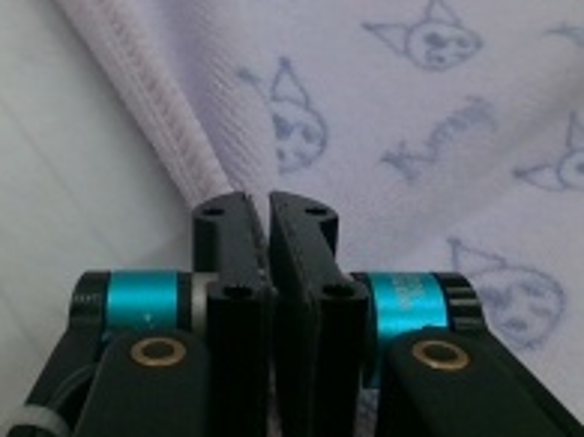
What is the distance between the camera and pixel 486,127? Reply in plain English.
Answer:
From the viewpoint of this photo, pixel 486,127 is 155 mm away.
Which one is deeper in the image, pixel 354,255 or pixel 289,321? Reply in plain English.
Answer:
Between pixel 354,255 and pixel 289,321, the one that lies farther from the camera is pixel 354,255.
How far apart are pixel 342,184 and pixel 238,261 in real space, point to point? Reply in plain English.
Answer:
In the real scene, pixel 342,184 and pixel 238,261 are separated by 48 mm, point to point.
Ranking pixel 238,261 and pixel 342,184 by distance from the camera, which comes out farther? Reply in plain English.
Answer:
Depth comparison of pixel 238,261 and pixel 342,184: the farther is pixel 342,184.
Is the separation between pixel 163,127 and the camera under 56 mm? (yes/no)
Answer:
no
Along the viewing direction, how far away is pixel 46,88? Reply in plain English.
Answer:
Relative to the camera, pixel 46,88 sits at a depth of 129 mm.
